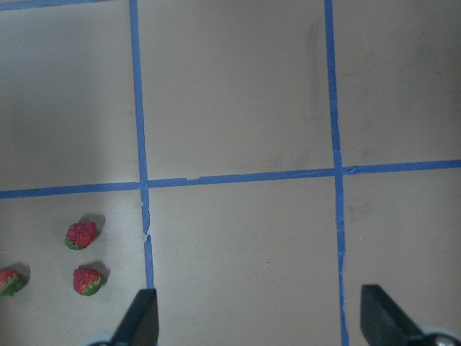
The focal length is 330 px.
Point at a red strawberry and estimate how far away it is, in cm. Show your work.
Position in the image: (81, 234)
Opposite edges: (80, 223), (80, 249)
Size in pixels = 249 - 223 = 26 px
Real size ≈ 3.1 cm
Distance from the camera = focal length × real size / size in pixels = 330 × 3.1 / 26 = 39.3 cm
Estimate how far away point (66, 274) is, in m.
0.426
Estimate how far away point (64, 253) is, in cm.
42.5
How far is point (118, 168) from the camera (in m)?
0.421
